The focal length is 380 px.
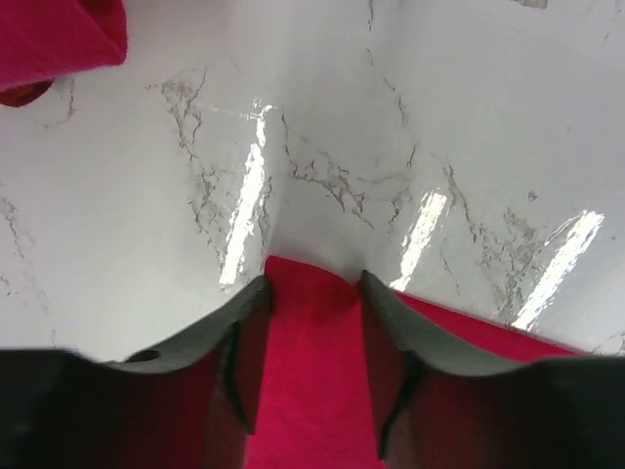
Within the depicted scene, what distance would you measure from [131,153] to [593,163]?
0.160 meters

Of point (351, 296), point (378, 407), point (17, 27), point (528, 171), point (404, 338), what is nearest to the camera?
point (17, 27)

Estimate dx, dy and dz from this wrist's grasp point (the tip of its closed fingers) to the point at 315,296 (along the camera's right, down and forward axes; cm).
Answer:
(0.1, 0.5, 0.2)

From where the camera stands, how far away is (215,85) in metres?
0.125

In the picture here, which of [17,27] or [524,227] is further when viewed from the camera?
[524,227]

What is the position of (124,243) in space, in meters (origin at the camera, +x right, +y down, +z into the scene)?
(-0.076, 0.003, 0.150)

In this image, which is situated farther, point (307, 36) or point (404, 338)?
point (307, 36)

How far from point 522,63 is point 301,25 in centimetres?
7.0

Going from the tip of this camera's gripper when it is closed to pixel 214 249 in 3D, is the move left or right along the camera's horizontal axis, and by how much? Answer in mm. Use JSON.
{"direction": "left", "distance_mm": 39}

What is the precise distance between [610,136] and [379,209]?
7.9cm

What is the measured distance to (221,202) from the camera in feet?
0.463

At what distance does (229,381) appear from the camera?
0.082 m

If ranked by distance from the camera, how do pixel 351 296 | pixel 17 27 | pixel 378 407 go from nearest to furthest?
pixel 17 27, pixel 378 407, pixel 351 296

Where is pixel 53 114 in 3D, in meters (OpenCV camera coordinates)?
(-0.092, -0.042, 0.131)

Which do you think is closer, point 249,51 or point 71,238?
point 249,51

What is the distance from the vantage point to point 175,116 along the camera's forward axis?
0.130 metres

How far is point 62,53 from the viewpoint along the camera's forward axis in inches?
2.75

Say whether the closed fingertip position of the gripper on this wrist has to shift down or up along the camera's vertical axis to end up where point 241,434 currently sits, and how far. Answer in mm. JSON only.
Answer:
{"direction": "down", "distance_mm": 31}

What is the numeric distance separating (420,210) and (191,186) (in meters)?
0.083

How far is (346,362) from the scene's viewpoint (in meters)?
0.163

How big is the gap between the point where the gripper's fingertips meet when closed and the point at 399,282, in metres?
0.034

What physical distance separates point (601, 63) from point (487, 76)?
34 millimetres

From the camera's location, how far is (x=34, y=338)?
172mm

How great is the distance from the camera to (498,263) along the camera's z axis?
0.145m

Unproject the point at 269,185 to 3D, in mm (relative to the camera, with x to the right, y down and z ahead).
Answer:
(-18, -18, 137)

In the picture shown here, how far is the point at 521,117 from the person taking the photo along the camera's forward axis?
4.87 inches

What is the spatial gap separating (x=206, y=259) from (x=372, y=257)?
65 millimetres
